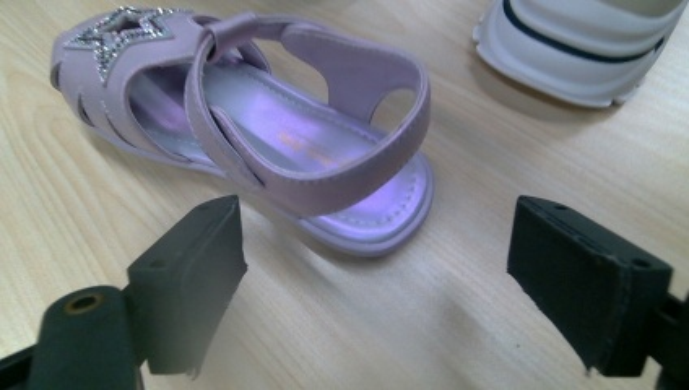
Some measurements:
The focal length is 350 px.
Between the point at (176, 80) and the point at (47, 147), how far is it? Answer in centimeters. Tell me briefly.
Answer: 7.7 centimetres
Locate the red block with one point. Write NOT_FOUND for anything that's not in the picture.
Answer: NOT_FOUND
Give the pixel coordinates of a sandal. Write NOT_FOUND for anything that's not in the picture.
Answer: (311, 132)
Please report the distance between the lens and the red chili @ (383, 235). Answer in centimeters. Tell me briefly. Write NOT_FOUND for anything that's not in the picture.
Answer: NOT_FOUND
